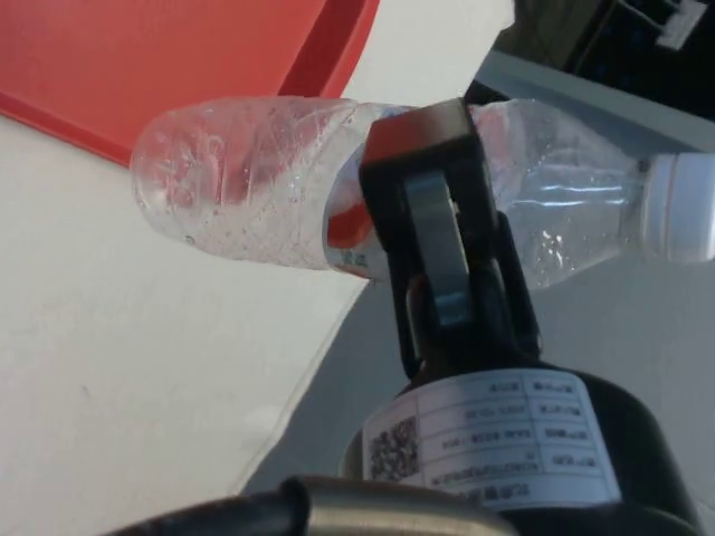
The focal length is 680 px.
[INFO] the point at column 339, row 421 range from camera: 57.3 inches.
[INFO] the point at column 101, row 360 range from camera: 20.9 inches.
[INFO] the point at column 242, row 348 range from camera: 25.8 inches.
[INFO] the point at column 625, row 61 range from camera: 96.2 inches.
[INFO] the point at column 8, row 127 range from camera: 15.6 inches.
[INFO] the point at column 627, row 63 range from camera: 96.1 inches.
